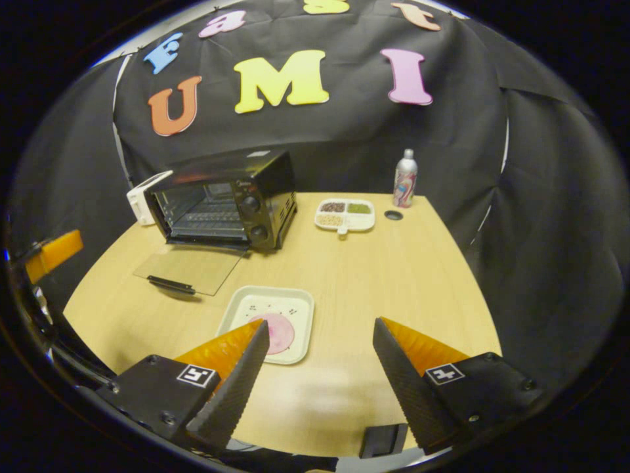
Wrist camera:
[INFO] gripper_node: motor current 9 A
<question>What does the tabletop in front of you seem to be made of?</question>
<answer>It seems to be made of light-colored wood.</answer>
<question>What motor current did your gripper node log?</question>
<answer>9 A</answer>
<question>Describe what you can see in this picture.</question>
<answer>A light wooden table holds an open black toaster oven, a square dish with something pink in it, a divided tray of small items and a bottle, with colorful letters hanging on a black curtain behind and gripper fingers in the foreground.</answer>
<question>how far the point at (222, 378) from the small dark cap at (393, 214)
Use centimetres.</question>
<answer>57.1</answer>
